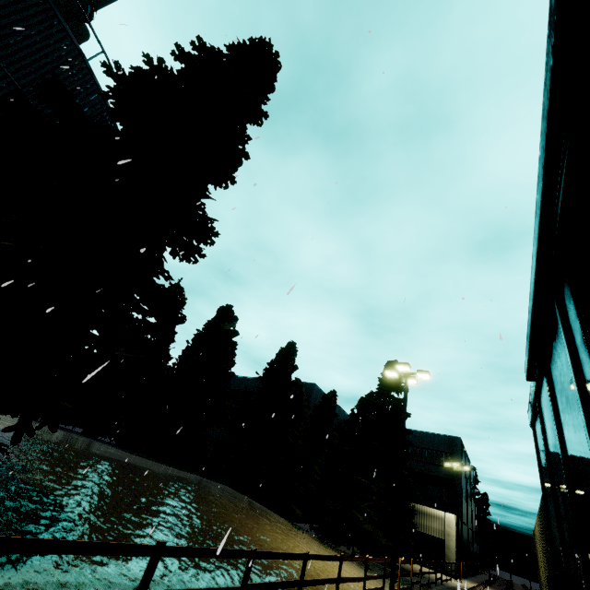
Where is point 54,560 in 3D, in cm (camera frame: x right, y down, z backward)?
(-401, 444, -493)

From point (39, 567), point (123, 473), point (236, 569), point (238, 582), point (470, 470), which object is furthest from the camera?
point (470, 470)

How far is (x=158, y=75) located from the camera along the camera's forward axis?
7746 millimetres

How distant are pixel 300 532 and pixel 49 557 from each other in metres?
18.0

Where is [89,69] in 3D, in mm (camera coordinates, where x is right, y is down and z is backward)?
(-7974, -8763, -11469)

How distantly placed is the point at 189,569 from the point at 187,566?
0.39ft

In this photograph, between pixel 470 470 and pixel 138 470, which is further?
pixel 470 470

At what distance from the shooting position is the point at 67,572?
15.7ft

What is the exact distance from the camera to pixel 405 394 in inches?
650

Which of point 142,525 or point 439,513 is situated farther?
point 439,513

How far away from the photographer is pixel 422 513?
33.2 metres

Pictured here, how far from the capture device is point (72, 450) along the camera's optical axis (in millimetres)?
11844

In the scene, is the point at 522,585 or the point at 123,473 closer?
the point at 123,473

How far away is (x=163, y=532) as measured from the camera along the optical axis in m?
8.15

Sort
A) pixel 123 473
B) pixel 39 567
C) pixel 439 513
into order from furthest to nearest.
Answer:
pixel 439 513 → pixel 123 473 → pixel 39 567

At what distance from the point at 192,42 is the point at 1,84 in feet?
19.9

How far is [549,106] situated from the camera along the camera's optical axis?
1.67 meters

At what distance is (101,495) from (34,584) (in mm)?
5249

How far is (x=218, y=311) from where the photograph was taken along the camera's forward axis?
31.5 meters

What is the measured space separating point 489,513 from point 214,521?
3895 inches

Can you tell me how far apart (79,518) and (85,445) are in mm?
10613

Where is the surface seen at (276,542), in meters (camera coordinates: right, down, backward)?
(-0.81, 10.62, -12.66)

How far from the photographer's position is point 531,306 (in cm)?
302
